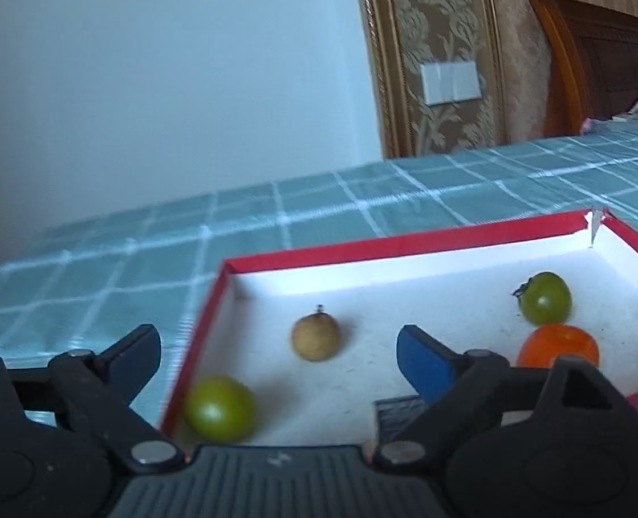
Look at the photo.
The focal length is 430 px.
the spot at pixel (x=90, y=399) distance from viewpoint (centimetres): 7.3
the spot at pixel (x=556, y=453) distance from viewpoint (centimetres): 5.4
the spot at pixel (x=295, y=228) distance from viewpoint (centimetres): 45.7
the spot at pixel (x=5, y=29) distance from viewpoint (centimetres): 54.2
the spot at pixel (x=240, y=322) distance from viewpoint (centimetres): 29.7
the spot at pixel (x=331, y=128) distance from viewpoint (centimetres): 87.9
depth of the spot at pixel (x=265, y=432) (centimetres): 20.2
